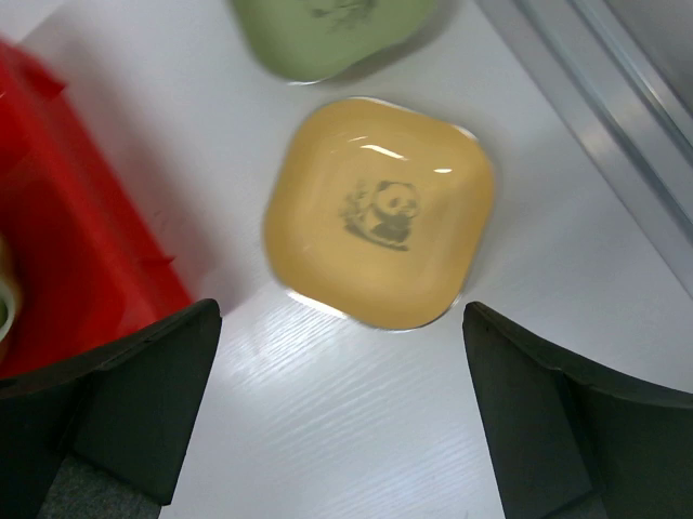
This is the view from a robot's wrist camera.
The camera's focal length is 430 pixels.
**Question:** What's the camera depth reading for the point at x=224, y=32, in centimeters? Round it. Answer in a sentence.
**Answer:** I'd say 34 cm.

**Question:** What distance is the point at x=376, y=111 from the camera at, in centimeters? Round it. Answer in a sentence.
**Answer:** I'd say 29 cm.

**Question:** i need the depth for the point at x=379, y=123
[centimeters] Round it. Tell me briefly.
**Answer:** Around 30 cm.

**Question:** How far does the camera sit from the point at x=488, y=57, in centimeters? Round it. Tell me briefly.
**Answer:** Roughly 31 cm.

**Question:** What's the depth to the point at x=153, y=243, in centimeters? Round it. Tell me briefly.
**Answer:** Approximately 32 cm.

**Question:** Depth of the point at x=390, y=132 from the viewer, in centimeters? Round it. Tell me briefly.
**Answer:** Looks like 30 cm.

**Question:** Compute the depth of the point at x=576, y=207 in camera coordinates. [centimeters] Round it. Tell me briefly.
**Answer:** Somewhere near 30 cm.

